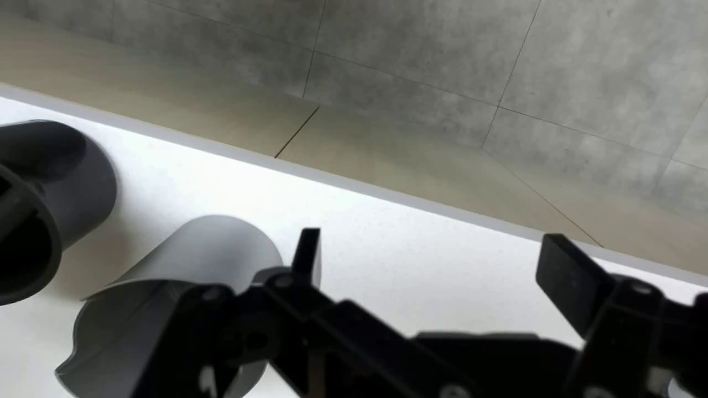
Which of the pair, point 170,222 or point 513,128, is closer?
point 170,222

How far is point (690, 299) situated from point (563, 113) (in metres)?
0.901

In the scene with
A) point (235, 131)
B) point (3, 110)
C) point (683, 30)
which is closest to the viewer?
point (3, 110)

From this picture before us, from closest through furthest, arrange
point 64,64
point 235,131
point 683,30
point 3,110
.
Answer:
point 3,110 → point 235,131 → point 64,64 → point 683,30

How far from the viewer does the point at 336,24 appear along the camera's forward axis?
1.198 m

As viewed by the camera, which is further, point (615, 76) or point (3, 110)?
point (615, 76)

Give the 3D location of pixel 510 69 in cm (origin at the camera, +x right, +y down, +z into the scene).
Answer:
(46.2, -39.4, 121.9)

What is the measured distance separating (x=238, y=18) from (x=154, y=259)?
104.3 cm

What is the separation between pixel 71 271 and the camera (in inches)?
20.03

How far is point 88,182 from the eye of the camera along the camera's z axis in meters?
0.404

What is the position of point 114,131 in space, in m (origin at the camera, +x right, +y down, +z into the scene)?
(-0.265, -0.076, 0.445)

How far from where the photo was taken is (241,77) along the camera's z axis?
127.7 cm

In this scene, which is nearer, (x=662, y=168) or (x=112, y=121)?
(x=112, y=121)

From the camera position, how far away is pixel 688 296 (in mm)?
485

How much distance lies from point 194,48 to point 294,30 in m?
0.319

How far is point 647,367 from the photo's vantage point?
0.258ft

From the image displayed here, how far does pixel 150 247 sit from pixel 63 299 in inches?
5.85

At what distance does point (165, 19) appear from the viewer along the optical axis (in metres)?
1.226

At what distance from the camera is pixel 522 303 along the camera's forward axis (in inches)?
19.88

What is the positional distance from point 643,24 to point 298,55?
100.7 cm

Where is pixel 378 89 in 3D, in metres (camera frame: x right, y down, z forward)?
(0.069, -0.347, 1.257)

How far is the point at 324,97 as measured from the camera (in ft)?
4.197

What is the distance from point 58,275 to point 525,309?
0.588 metres
